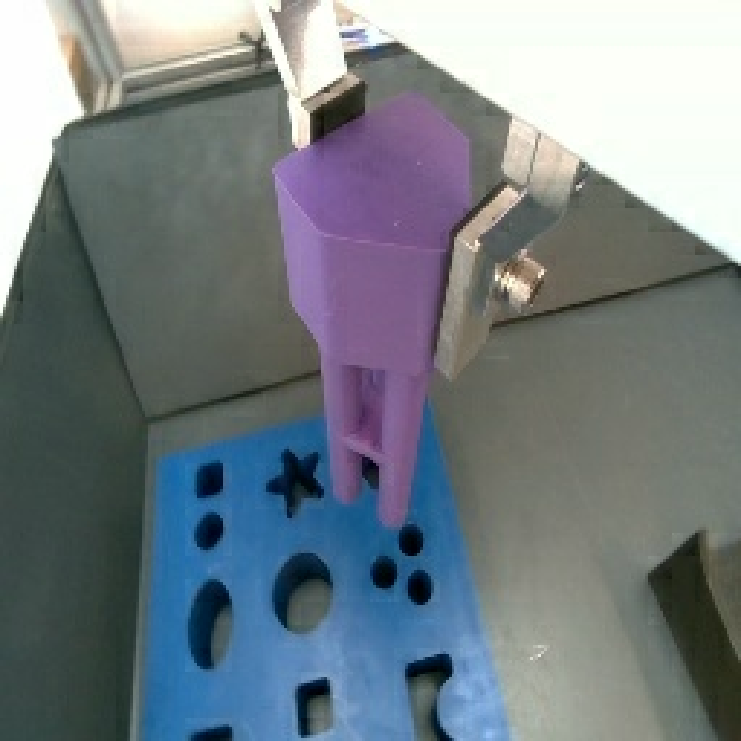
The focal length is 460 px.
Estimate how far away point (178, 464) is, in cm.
37.3
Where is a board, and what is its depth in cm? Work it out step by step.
Location: (215, 568)
Opposite edges: (146, 574), (470, 574)
Apparent size = 470 − 146 = 324 px
Actual size ≈ 23.7 cm
Depth = focal length × actual size / apparent size = 460 × 23.7 / 324 = 33.6 cm
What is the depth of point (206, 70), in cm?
79.7
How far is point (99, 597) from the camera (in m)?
0.343
